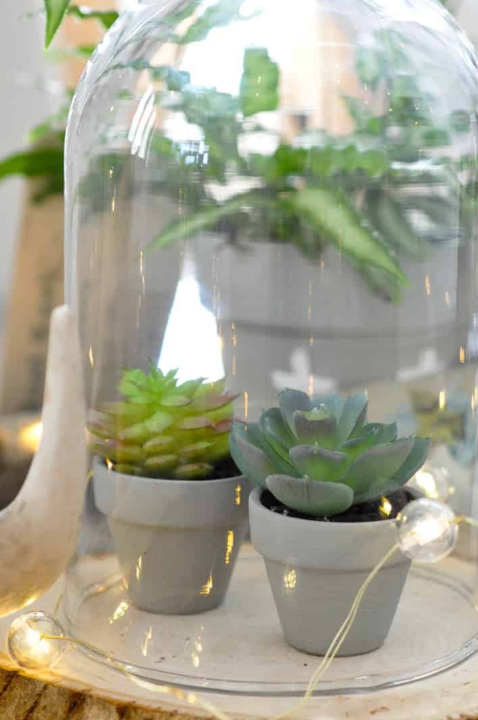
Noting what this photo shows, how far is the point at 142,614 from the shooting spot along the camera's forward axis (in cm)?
52

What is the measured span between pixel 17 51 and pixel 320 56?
2.21 ft

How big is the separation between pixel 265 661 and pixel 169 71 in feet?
0.96

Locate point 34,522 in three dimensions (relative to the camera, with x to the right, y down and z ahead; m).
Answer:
(-0.09, 0.07, 0.49)

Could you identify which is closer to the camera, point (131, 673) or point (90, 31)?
point (131, 673)

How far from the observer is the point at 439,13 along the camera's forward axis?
0.57 metres

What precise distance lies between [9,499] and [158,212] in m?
0.32

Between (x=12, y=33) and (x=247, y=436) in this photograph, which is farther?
(x=12, y=33)

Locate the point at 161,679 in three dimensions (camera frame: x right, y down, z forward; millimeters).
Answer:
(-34, 140, 465)

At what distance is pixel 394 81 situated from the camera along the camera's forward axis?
0.55 metres

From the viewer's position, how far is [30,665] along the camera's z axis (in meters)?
0.47

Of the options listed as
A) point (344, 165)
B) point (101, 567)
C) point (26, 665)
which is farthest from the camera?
point (344, 165)

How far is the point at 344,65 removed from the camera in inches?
21.5

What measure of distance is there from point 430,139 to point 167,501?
245mm

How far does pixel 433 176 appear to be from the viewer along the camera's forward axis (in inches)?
24.7

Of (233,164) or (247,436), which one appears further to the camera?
(233,164)

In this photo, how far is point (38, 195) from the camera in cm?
106

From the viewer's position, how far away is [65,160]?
0.57 meters

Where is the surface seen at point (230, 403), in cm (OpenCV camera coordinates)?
(0, 2, 53)

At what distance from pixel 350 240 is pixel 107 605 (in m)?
0.24

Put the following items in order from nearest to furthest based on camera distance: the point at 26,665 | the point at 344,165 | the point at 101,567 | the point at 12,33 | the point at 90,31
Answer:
the point at 26,665
the point at 101,567
the point at 344,165
the point at 12,33
the point at 90,31

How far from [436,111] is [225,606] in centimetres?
28

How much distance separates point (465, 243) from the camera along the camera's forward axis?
577 millimetres
